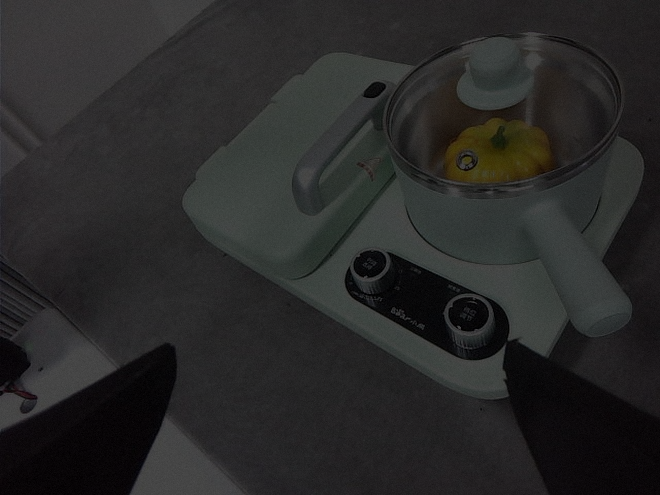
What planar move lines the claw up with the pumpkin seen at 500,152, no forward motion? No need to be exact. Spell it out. Twelve centimetres to the right / one centimetre up
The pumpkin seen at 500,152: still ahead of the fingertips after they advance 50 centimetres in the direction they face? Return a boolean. False
